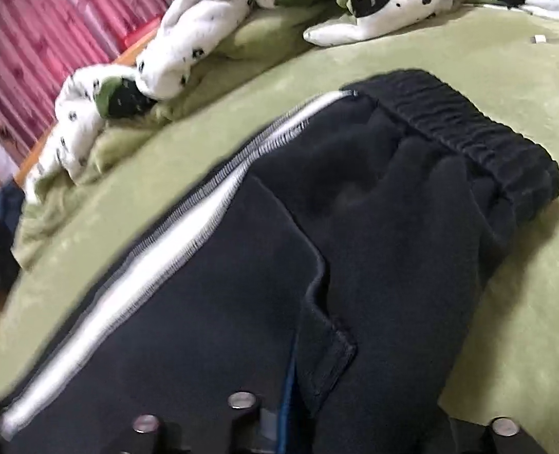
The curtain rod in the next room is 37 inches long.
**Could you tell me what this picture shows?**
A dark garment with a white side stripe and a gathered waistband lies on a green surface, with crumpled white patterned fabric behind it and dark gripper parts at the bottom edge.

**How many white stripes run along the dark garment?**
One stripe

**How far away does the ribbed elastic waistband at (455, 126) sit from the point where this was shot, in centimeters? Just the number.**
13.2

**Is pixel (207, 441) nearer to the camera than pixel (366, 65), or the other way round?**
pixel (207, 441)

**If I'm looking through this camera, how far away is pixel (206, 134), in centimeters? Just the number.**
49.0

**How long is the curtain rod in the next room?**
The curtain rod in the next room is 37 inches long.

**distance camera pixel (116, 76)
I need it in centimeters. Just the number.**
66.9

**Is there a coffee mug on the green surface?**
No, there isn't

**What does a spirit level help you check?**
A spirit level helps you check whether a surface is perfectly horizontal or vertical.

